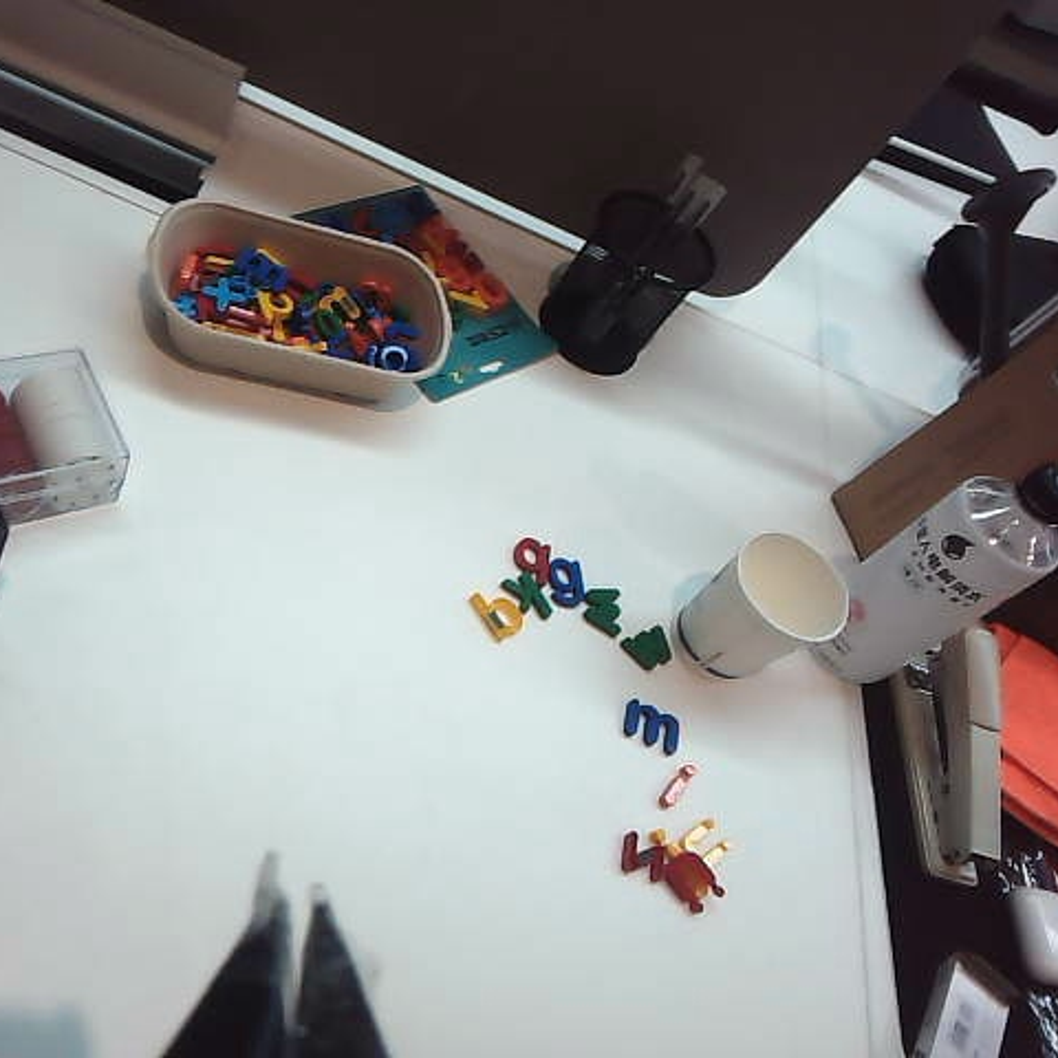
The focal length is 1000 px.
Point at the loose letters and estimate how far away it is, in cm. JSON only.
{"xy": [567, 583], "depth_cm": 62.9}
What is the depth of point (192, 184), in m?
0.707
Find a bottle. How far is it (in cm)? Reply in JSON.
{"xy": [937, 580], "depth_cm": 58.4}
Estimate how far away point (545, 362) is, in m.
0.739
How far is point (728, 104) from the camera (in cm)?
68.2
